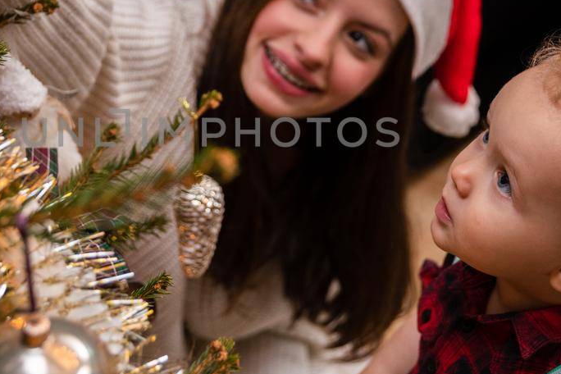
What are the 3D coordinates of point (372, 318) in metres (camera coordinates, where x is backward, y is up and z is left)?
(-1.44, -0.17, -0.12)

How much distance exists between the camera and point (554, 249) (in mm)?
855

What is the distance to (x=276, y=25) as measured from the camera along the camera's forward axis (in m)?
1.26

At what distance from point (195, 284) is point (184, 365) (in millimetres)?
654

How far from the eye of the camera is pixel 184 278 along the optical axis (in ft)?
4.21

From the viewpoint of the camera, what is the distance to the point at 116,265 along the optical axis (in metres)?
0.71

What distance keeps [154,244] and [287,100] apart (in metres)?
0.22

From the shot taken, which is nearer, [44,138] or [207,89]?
[44,138]

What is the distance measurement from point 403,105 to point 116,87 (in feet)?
1.22

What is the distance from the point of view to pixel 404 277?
146cm

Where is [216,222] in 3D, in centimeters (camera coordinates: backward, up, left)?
(-102, -3, 6)

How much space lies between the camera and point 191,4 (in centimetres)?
137

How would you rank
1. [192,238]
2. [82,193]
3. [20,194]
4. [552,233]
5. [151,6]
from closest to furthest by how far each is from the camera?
[82,193]
[20,194]
[552,233]
[192,238]
[151,6]

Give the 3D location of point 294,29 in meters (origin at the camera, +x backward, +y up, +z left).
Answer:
(-1.25, 0.18, -0.02)

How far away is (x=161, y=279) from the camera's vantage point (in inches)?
26.9

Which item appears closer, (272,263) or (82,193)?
(82,193)

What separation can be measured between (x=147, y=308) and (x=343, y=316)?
83cm

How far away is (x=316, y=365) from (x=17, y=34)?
27.3 inches

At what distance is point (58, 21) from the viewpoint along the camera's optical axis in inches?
40.9

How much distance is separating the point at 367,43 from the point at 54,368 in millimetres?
846

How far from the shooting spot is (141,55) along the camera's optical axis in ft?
3.96

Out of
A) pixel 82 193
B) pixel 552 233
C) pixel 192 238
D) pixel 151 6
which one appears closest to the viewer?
pixel 82 193

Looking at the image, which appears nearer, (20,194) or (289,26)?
(20,194)
